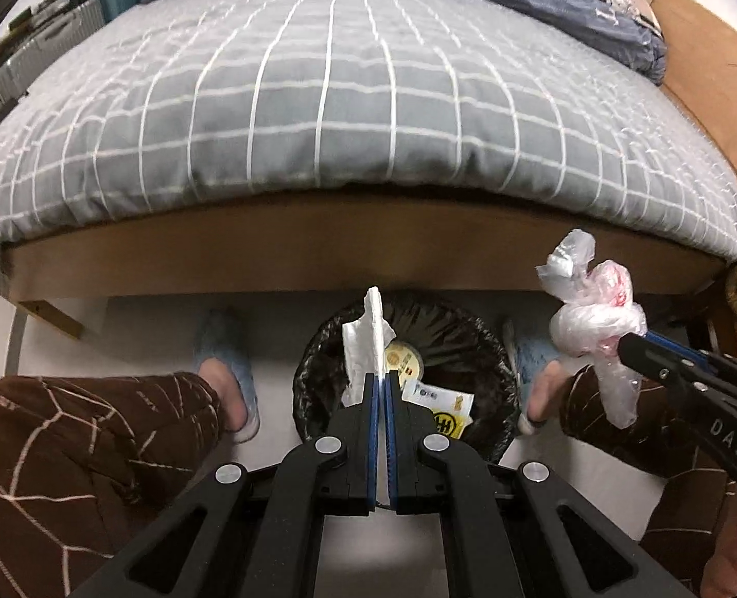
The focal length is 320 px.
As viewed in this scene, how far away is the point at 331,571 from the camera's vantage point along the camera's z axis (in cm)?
45.1

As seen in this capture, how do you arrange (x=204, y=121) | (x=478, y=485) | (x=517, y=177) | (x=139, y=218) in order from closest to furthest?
(x=478, y=485) → (x=204, y=121) → (x=517, y=177) → (x=139, y=218)

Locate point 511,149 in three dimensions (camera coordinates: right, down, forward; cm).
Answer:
(10.6, -11.2, 20.1)

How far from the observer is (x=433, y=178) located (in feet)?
0.701

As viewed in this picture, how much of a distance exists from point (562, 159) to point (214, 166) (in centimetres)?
26.9

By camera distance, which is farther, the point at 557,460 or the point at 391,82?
the point at 557,460

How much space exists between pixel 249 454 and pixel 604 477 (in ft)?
2.868

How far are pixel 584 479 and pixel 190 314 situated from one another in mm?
1027

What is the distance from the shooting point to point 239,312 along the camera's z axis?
64.0cm

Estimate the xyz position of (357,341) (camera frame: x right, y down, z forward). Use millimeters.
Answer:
(-5, 21, 154)

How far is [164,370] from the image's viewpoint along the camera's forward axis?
1.886 feet

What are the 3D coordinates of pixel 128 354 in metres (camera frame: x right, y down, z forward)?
(-0.563, 0.124, 0.578)

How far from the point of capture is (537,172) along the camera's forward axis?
20.9 centimetres

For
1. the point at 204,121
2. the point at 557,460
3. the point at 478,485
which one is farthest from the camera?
the point at 557,460

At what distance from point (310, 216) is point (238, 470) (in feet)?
0.783

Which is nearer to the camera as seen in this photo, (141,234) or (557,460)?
(141,234)

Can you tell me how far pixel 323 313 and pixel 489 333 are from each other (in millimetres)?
364

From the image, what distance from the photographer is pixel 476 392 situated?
1.432ft

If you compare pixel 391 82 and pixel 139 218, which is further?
pixel 139 218

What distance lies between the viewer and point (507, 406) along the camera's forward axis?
1.189 feet

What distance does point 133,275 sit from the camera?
0.337 m

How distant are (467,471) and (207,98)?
258mm

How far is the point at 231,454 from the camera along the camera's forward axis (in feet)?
1.730
